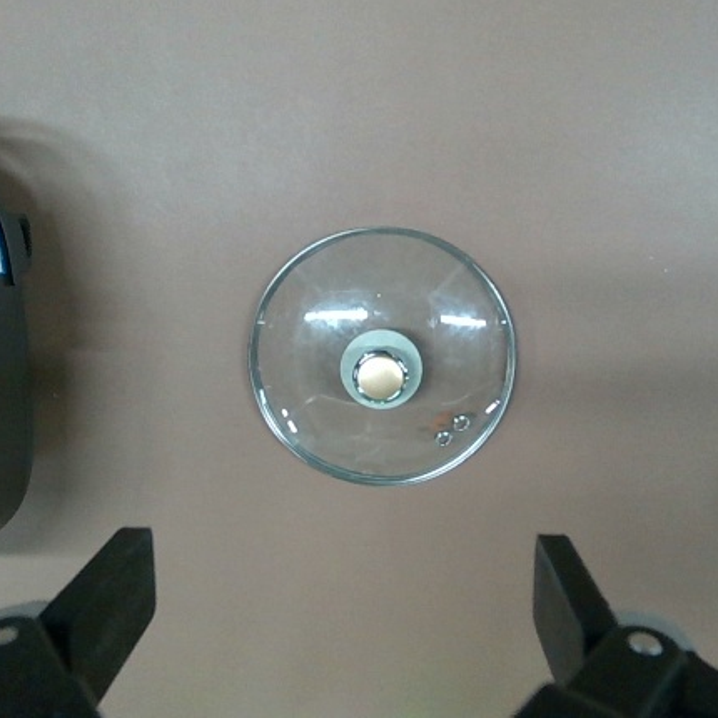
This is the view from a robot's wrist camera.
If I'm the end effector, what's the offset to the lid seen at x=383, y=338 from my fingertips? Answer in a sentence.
The displacement from the fingertips to the lid seen at x=383, y=338 in the end-effector frame is 0.7 centimetres right, 1.7 centimetres up and 39.0 centimetres forward.
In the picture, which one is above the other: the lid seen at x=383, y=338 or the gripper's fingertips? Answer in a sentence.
In the picture, the lid seen at x=383, y=338 is above the gripper's fingertips.
